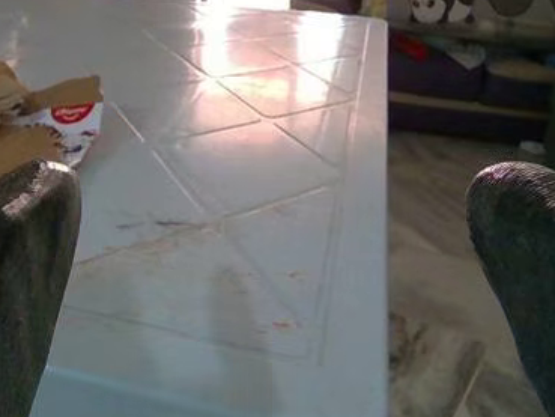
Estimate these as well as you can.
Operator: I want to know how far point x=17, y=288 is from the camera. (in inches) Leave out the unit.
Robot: 2.8
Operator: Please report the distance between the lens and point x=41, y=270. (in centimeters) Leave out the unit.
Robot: 8.0
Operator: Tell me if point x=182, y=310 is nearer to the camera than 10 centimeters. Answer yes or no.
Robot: No
